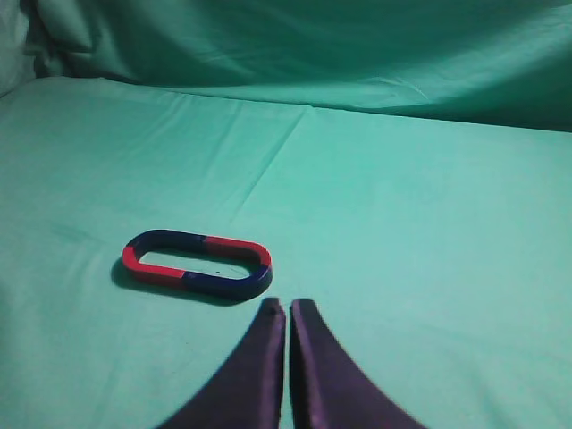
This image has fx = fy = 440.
**Question:** Need depth of the point at (54, 335) from the camera. Tell me briefly.
**Answer:** Approximately 16.3 inches.

**Question:** Need depth of the point at (318, 409) from the camera. Tell me briefly.
**Answer:** Approximately 2.6 inches.

**Question:** Need depth of the point at (112, 353) from the camera. Tell me briefly.
**Answer:** Approximately 15.5 inches.

**Question:** Need depth of the point at (176, 69) from the camera. Tell me briefly.
**Answer:** Approximately 32.5 inches.

**Question:** Need depth of the point at (246, 52) from the camera. Tell me briefly.
**Answer:** Approximately 29.9 inches.

